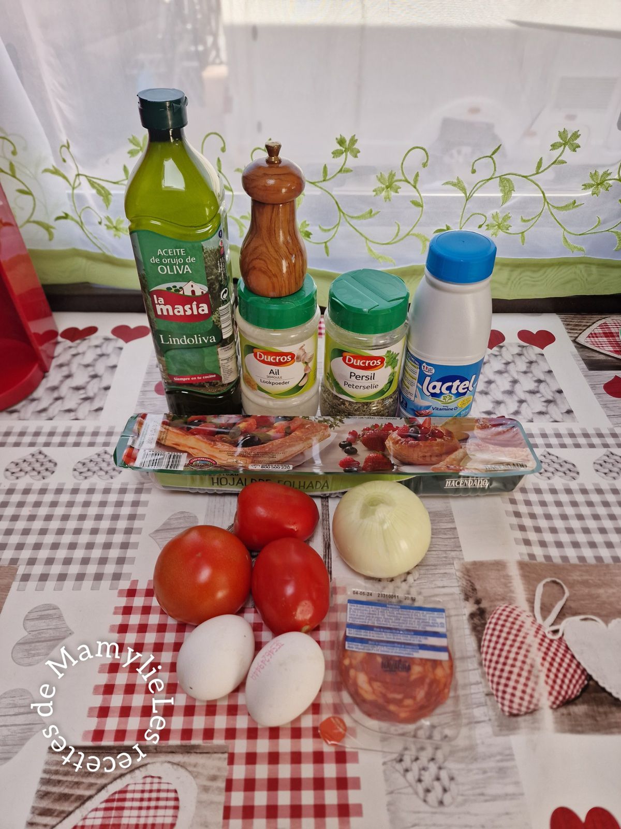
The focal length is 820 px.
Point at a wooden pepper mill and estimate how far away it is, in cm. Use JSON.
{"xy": [272, 227], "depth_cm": 61.1}
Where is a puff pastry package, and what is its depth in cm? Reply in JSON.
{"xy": [326, 453], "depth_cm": 65.0}
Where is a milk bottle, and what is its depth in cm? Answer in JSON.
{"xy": [449, 327], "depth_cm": 62.9}
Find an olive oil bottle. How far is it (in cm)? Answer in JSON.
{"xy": [185, 260], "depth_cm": 61.1}
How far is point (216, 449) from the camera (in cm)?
65.2
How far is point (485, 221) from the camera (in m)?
0.79
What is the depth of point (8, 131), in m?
0.74
